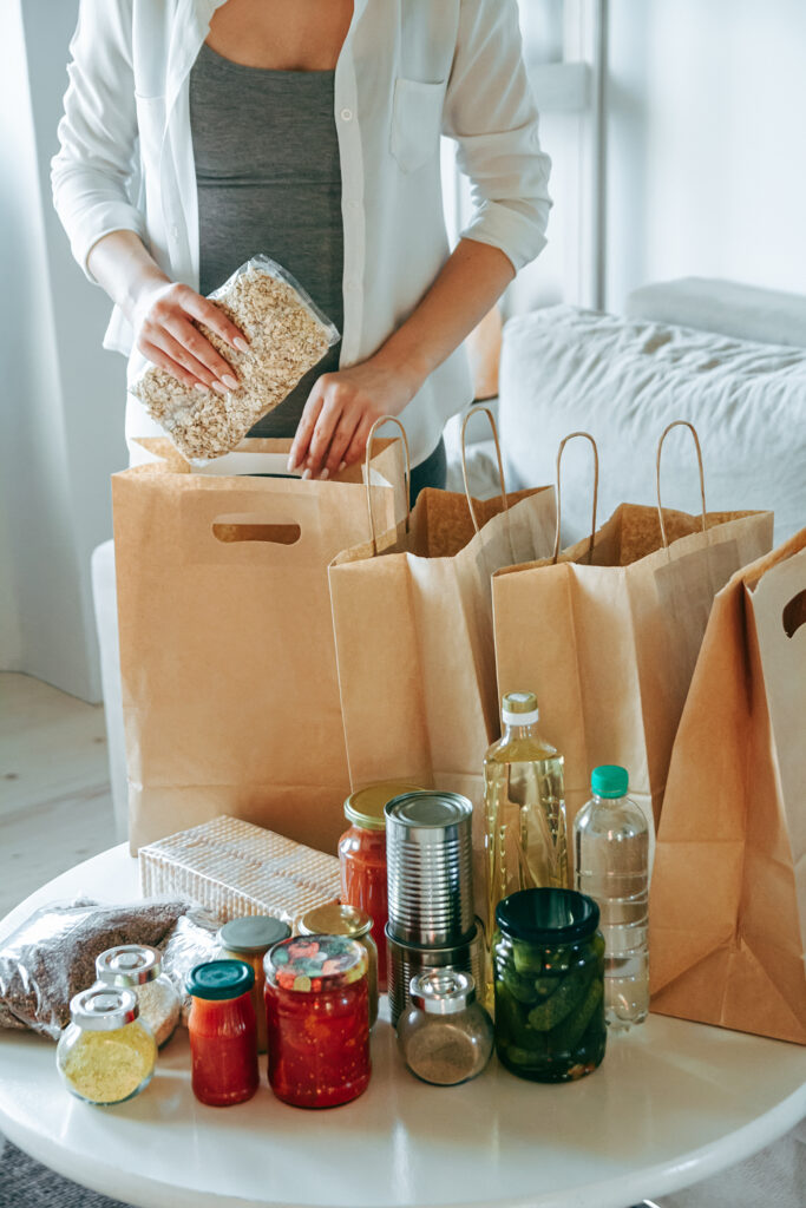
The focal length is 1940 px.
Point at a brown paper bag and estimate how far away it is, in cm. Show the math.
Position in the image: (428, 637)
Opposite edges: (395, 778), (483, 408)
Size in the image = sqrt((483 - 395)^2 + (778 - 408)^2) = 380 px
Real size ≈ 33.0 cm
Depth = focal length * real size / size in the image = 1940 * 33.0 / 380 = 168.5 cm
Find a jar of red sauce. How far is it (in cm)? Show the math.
Position in the image: (367, 859)
Opposite edges: (369, 785), (382, 992)
Size in the image = sqrt((382 - 369)^2 + (992 - 785)^2) = 207 px
Real size ≈ 17.5 cm
Depth = focal length * real size / size in the image = 1940 * 17.5 / 207 = 164.0 cm
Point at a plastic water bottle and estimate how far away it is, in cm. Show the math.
Position in the image: (617, 888)
Opposite edges: (605, 765), (630, 1025)
Size in the image = sqrt((630 - 605)^2 + (1025 - 765)^2) = 261 px
Real size ≈ 21.5 cm
Depth = focal length * real size / size in the image = 1940 * 21.5 / 261 = 159.8 cm
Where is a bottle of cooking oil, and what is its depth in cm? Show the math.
Position in the image: (523, 808)
Opposite edges: (490, 937), (523, 693)
Size in the image = sqrt((523 - 490)^2 + (937 - 693)^2) = 246 px
Real size ≈ 20.5 cm
Depth = focal length * real size / size in the image = 1940 * 20.5 / 246 = 161.7 cm
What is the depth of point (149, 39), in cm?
200.1
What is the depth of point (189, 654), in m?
1.818
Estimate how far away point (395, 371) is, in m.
2.006
